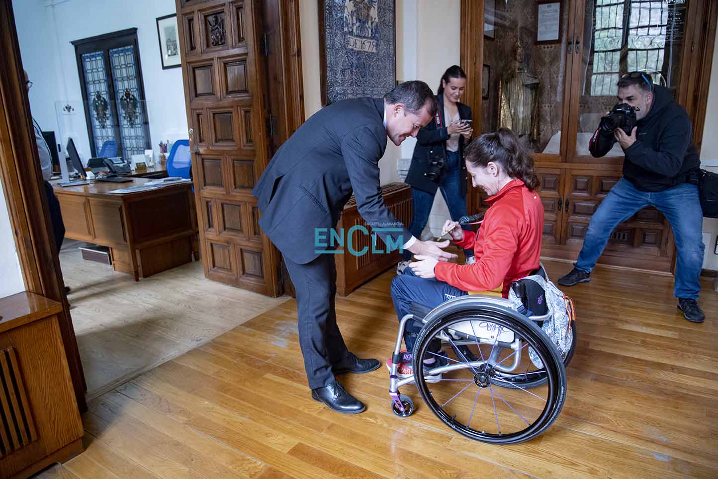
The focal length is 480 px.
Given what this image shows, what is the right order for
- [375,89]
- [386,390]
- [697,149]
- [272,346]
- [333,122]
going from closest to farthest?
[333,122] → [386,390] → [272,346] → [697,149] → [375,89]

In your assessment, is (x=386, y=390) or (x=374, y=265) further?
(x=374, y=265)

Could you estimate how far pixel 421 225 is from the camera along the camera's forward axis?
10.8 feet

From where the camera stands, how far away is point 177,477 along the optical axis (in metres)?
1.64

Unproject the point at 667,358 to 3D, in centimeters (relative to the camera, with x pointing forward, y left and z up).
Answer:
(233, -150, -58)

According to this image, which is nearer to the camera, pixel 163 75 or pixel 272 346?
pixel 272 346

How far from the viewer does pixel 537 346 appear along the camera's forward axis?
1499mm

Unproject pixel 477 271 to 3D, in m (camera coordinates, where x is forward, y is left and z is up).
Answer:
(1.62, -0.40, -0.11)

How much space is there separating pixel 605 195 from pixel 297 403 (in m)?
2.84

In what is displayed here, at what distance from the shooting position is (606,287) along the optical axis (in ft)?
10.6

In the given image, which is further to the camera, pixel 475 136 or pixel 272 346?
pixel 475 136

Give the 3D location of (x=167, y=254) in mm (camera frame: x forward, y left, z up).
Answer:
(3926, 1566, -120)

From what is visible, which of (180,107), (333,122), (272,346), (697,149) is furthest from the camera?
(180,107)

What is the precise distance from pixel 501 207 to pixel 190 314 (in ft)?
7.00

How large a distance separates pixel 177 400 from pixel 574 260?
3.07 m

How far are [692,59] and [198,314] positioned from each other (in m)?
3.61

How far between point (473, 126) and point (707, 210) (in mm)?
1769

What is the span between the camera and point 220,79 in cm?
309

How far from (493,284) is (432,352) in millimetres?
449

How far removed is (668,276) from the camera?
3.43m

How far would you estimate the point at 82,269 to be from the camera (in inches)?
158

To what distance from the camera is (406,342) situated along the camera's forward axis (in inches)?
76.5

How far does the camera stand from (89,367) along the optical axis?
7.90 feet
